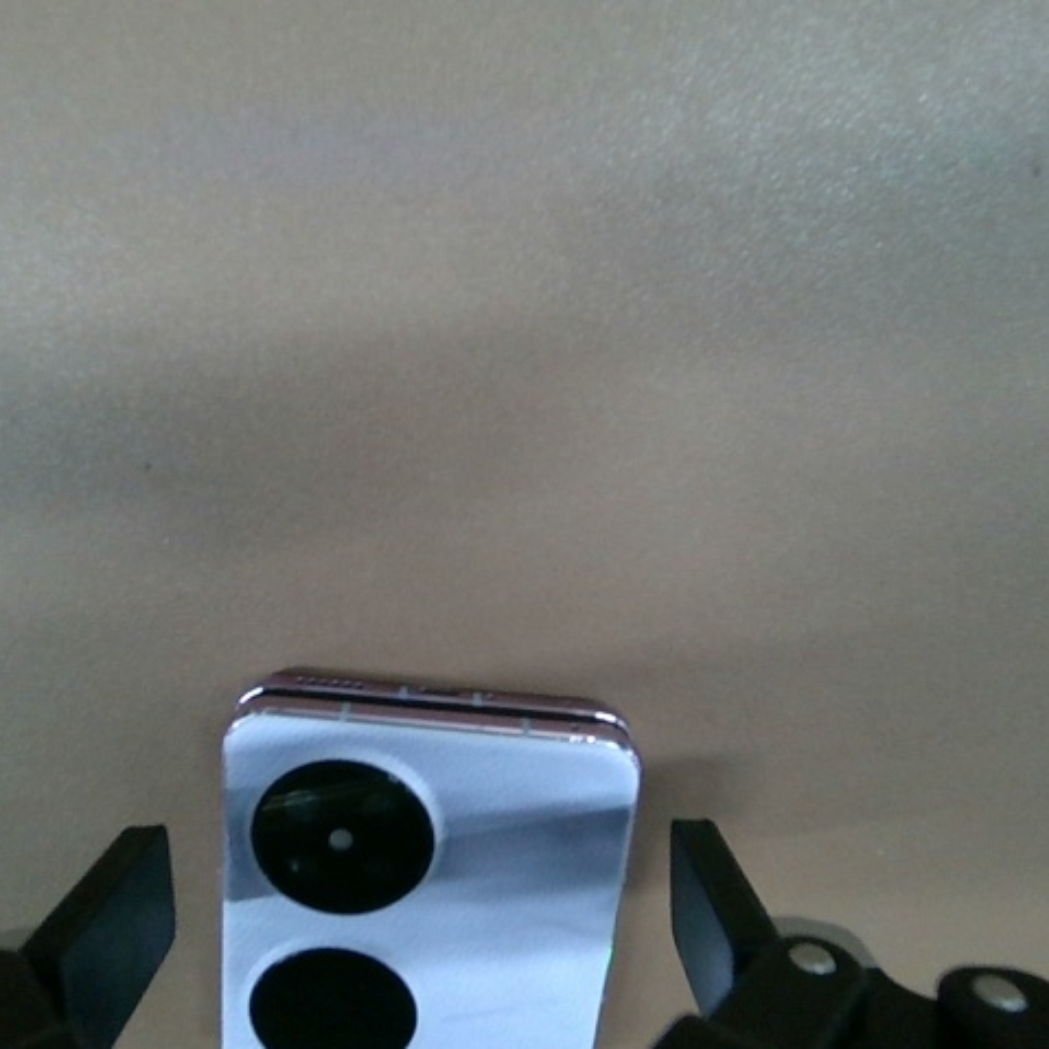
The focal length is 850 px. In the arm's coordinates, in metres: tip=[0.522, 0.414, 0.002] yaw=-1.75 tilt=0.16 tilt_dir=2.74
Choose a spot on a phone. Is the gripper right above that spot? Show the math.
Phone: at (425, 837)
Where the gripper would land: (422, 837)
Error right in the picture ≈ 0.002 m
Error up in the picture ≈ 0.015 m
Picture right, in the arm's axes = (cos(yaw), sin(yaw)) = (cos(-1.75), sin(-1.75)) = (-0.178, -0.984)
Picture up, in the arm's axes = (-sin(yaw), cos(yaw)) = (0.984, -0.178)
Move = error right · picture right + error up · picture up = 0.002 · (-0.178, -0.984) + 0.015 · (0.984, -0.178) = (0.014, -0.005) m
Goal = tip + move = (0.522, 0.414) + (0.014, -0.005) = (0.536, 0.409) m
Distance to move = √(0.014² + (-0.005)²) = 0.015 m
Lined up (within 0.02 m)? 0.015 < 0.02, so yes
